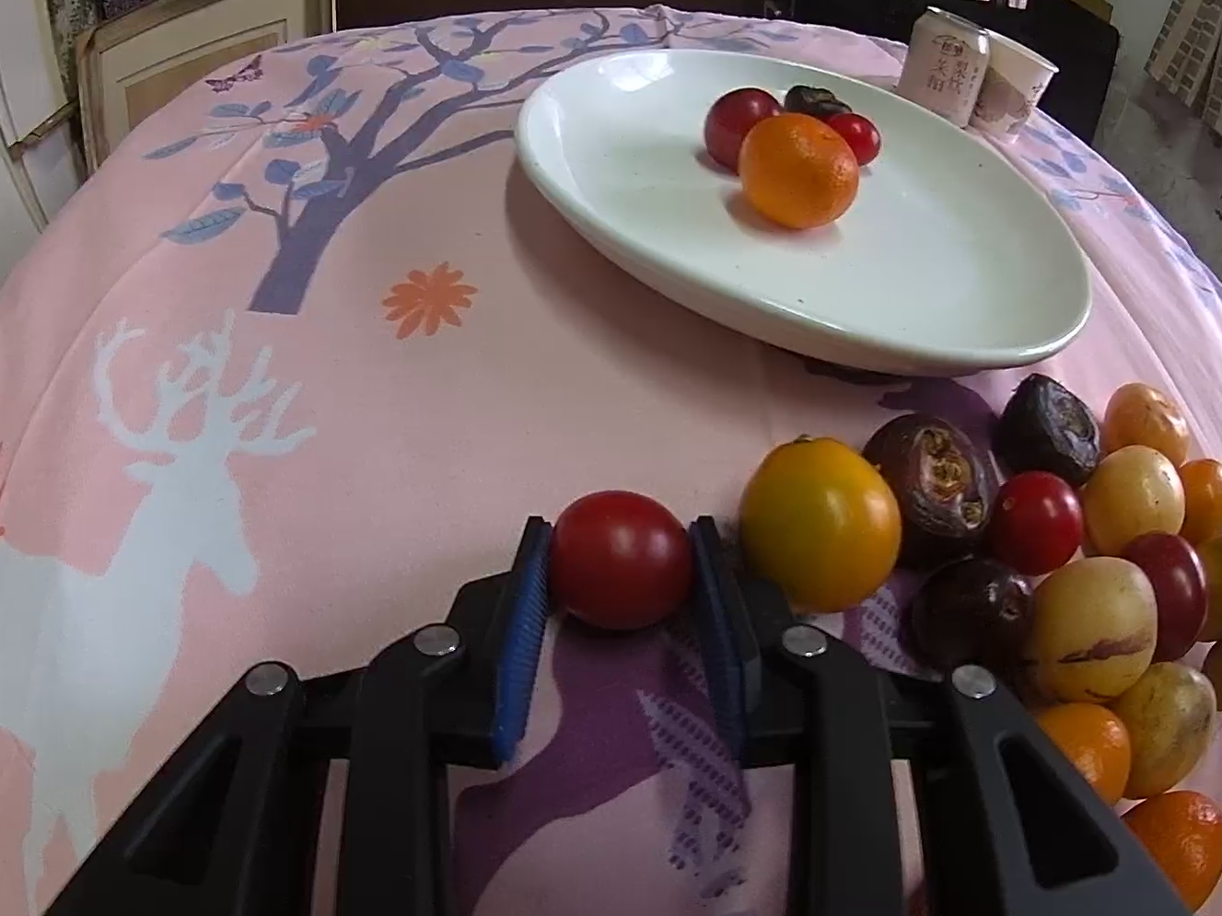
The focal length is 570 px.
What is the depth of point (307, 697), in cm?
6.6
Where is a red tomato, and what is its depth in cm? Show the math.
Location: (622, 561)
Edges: (550, 560), (692, 560)
Apparent span = 692 − 550 = 142 px
Actual span ≈ 2.7 cm
Depth = focal length × actual span / apparent span = 570 × 2.7 / 142 = 10.8 cm
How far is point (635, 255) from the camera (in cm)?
14.5
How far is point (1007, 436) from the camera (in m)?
0.146
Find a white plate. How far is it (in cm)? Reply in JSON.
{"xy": [949, 287], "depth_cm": 19.9}
